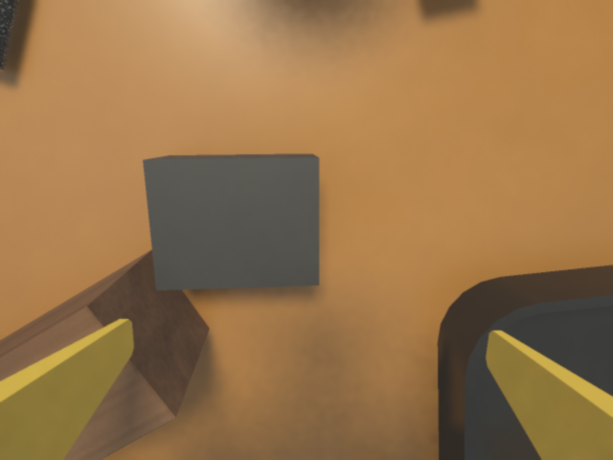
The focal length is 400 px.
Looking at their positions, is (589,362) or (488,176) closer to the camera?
(488,176)

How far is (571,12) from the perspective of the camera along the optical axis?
169 millimetres

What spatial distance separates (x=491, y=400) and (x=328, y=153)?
0.508 feet

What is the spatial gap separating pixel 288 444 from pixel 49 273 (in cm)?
14.7

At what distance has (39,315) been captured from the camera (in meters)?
0.186

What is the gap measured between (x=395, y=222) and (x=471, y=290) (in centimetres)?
5.2

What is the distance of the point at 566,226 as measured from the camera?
0.192 m

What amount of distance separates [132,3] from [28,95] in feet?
0.190

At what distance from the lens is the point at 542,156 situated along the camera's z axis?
0.600 ft

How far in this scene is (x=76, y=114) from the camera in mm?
167

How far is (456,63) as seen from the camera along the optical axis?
0.562 feet

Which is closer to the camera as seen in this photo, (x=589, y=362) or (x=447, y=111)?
(x=447, y=111)

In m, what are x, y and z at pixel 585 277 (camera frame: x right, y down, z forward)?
(0.131, 0.022, 0.186)

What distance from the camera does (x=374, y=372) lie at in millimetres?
204

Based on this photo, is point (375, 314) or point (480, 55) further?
point (375, 314)

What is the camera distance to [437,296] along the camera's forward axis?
0.644ft

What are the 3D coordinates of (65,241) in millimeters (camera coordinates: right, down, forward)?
(-109, 5, 179)
